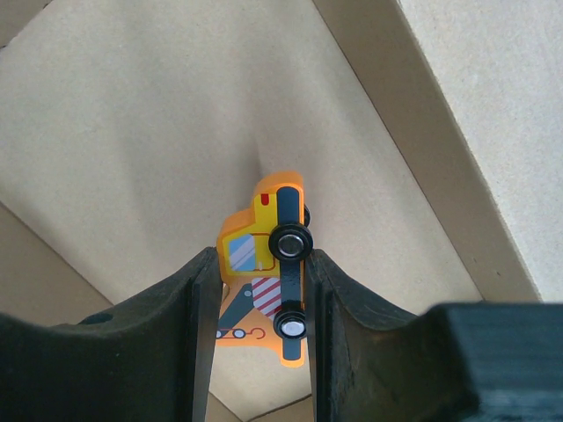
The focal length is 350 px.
<question>Determine whether the spot at (x=376, y=211) is located at a distance greater than 15 inches from the camera.</question>
<answer>Nope.</answer>
<question>The spot at (x=331, y=23) — depth? (Unit: inches) Number only.</question>
<answer>5.5</answer>
<question>I'd like to know which is nearer the camera: the spot at (x=125, y=321) or the spot at (x=213, y=313).</question>
<answer>spot at (x=125, y=321)</answer>
